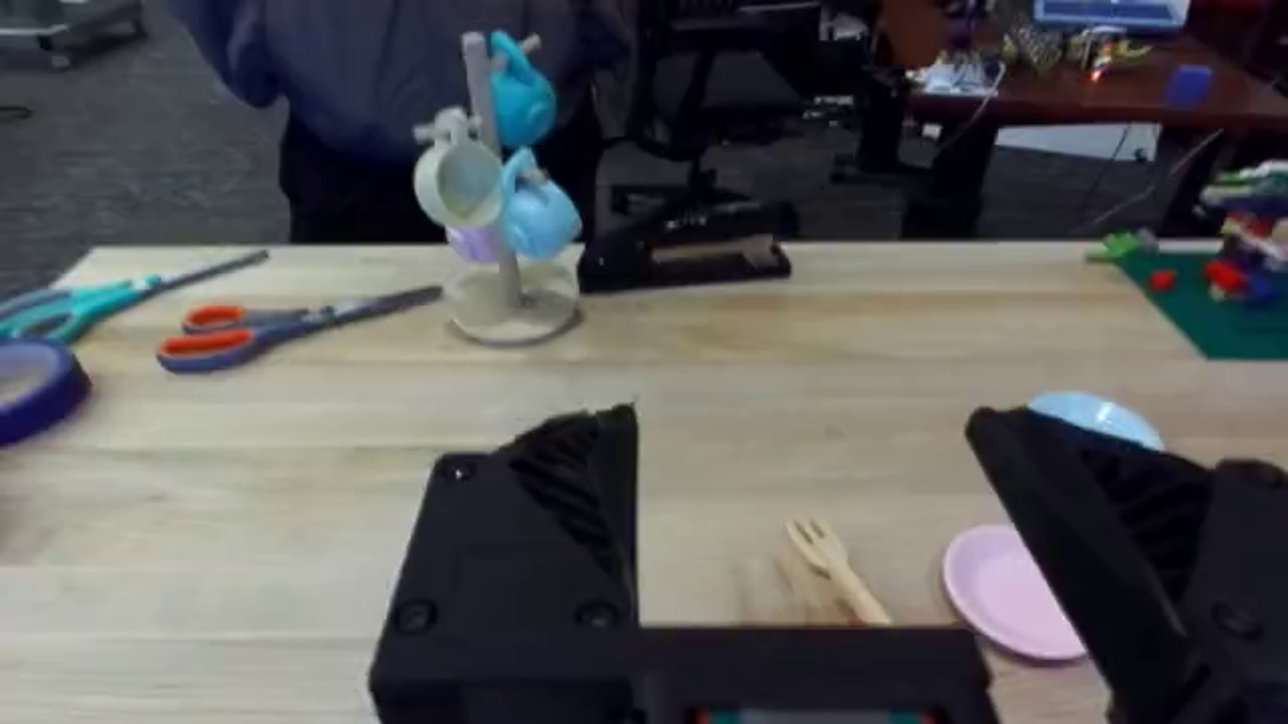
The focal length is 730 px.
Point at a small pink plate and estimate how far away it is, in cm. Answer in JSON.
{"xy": [1003, 600], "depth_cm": 37.9}
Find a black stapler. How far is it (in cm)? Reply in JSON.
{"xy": [699, 244], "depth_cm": 61.3}
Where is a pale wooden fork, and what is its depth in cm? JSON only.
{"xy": [816, 541], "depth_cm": 41.1}
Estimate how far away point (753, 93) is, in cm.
204.4
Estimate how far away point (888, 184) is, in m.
2.731
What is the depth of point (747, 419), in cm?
49.4
